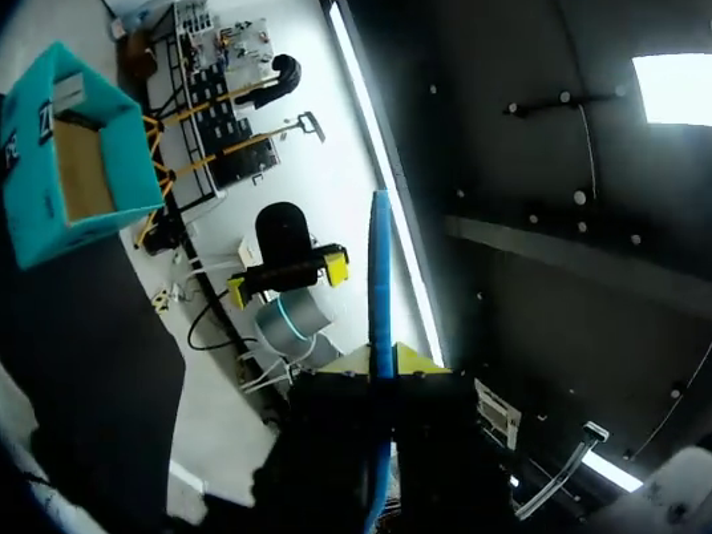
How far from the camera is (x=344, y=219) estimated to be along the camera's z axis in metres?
3.233

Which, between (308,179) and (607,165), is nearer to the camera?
(607,165)

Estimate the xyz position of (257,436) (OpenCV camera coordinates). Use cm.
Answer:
(-104.6, 175.0, 237.3)

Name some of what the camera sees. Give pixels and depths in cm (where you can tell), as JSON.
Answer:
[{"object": "insole", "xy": [381, 318], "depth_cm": 9.9}, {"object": "teal shoebox", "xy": [71, 158]}]

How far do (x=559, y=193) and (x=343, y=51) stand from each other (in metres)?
2.809

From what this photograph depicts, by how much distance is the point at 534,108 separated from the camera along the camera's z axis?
1807mm

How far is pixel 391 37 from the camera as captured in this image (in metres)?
2.472

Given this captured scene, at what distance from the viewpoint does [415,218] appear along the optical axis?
3180 mm

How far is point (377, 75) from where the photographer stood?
2612mm

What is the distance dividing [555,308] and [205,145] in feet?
13.108

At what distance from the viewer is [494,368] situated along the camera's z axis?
4025 millimetres

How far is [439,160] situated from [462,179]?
1.343 ft

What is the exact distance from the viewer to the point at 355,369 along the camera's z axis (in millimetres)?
81

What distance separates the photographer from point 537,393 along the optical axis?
3.218 meters

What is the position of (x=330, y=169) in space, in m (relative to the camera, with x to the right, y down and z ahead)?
(-0.304, -1.094, 3.018)

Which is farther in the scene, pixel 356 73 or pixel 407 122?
pixel 407 122

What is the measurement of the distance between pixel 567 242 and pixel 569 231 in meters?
0.132

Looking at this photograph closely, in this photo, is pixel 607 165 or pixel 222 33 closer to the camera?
pixel 607 165
